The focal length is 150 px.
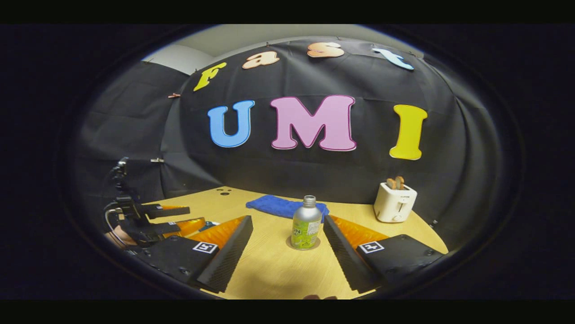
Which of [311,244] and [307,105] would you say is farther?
[307,105]

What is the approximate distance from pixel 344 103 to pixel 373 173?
36.4 cm

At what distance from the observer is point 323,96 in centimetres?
54.4

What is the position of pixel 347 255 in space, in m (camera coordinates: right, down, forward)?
(0.041, 0.059, 0.077)

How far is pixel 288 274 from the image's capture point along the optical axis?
26.4 cm

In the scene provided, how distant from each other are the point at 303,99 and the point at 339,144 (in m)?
0.279

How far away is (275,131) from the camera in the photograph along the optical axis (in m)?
0.668

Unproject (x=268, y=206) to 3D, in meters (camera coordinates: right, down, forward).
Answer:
(-0.065, 0.147, 0.628)

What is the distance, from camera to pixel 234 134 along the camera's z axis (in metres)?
0.752

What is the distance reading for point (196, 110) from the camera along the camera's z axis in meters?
0.787

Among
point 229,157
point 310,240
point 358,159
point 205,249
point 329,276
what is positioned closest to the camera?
point 205,249

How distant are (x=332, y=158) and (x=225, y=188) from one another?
673 millimetres

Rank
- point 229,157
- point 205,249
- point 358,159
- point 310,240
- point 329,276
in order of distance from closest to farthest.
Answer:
point 205,249 < point 329,276 < point 310,240 < point 358,159 < point 229,157

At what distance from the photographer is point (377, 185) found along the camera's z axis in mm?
569

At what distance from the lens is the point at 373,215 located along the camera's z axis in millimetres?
532

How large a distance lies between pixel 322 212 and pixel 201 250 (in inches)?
21.87

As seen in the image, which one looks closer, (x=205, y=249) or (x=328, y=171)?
(x=205, y=249)

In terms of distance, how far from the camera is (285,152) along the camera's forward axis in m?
0.681

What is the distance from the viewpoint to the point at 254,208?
647mm

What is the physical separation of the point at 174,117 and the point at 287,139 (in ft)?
2.943

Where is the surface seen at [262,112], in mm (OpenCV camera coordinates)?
(-108, -358, 664)

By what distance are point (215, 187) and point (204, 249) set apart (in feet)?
3.123

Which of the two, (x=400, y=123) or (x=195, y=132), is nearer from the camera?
(x=400, y=123)
